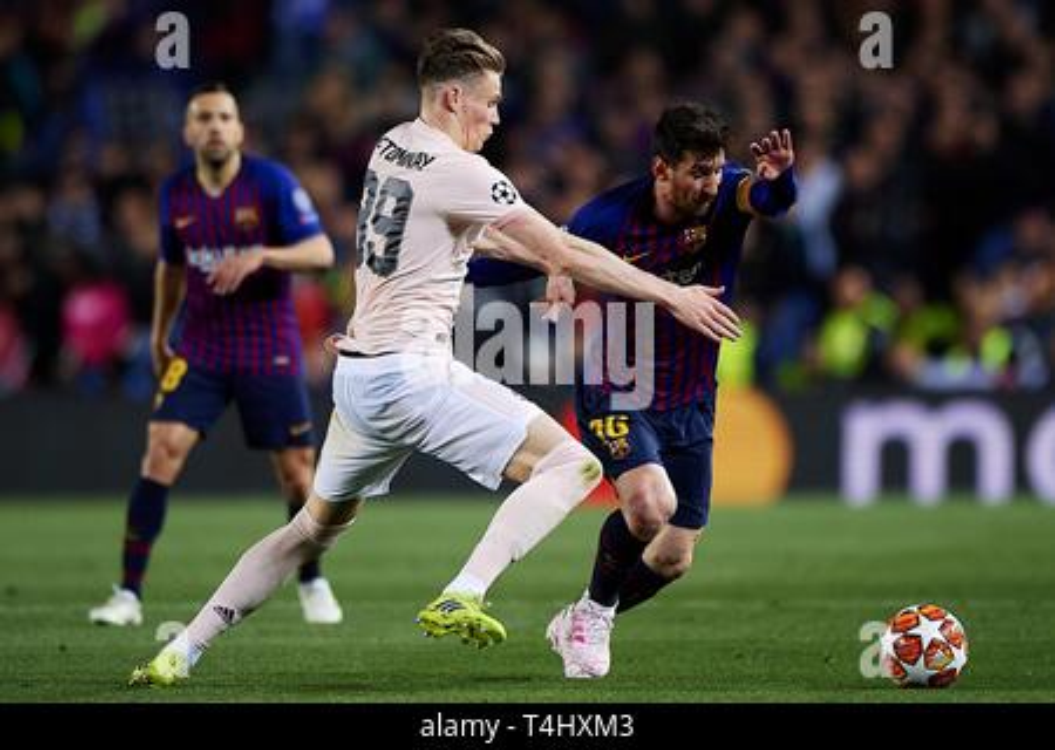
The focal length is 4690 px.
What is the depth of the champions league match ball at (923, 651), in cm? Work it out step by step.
Endpoints: (878, 645), (969, 645)
True size ≈ 32.7 cm
Apparent size = 969 − 878 = 91 px
Distance from the camera = focal length × true size ÷ apparent size = 4690 × 32.7 ÷ 91 = 1685.3 cm
